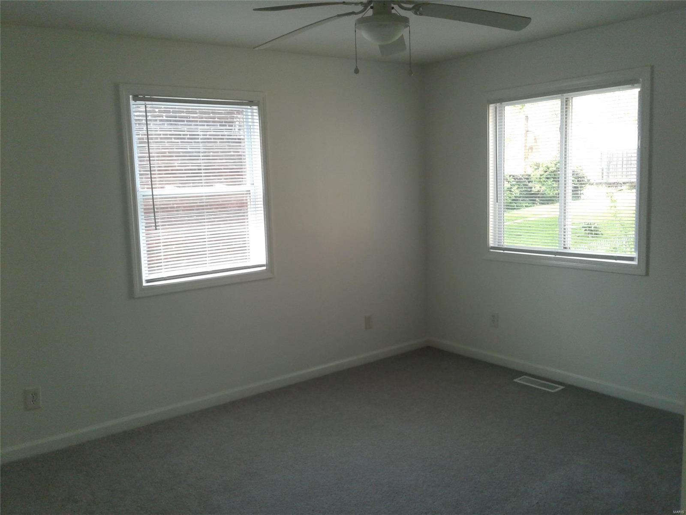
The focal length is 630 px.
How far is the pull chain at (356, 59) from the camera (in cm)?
270.8
